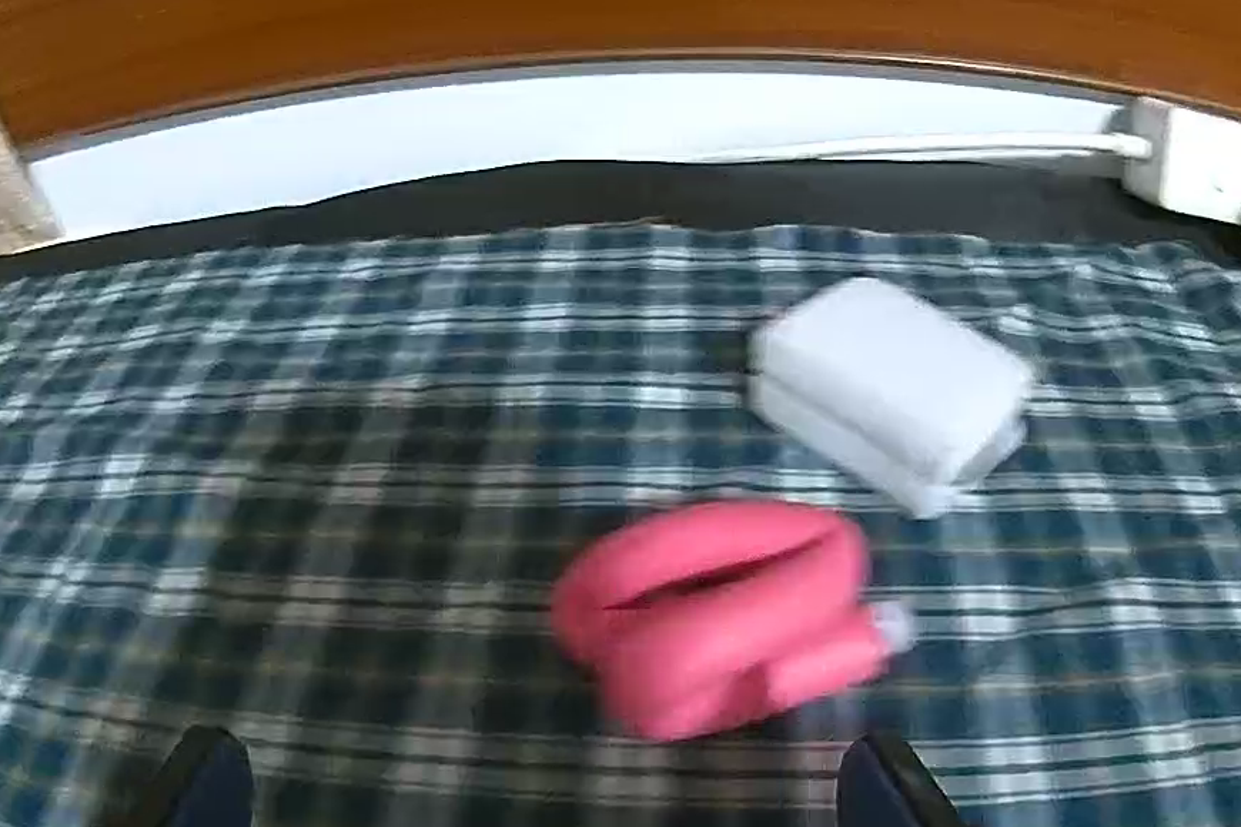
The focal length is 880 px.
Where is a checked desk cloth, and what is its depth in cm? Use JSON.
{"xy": [395, 418], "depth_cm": 24.5}
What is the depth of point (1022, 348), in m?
0.240
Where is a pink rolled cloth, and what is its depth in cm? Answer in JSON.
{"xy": [716, 618], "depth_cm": 15.0}
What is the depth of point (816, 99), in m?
0.312
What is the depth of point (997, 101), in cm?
29.8
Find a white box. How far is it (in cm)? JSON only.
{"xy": [895, 389], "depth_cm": 19.1}
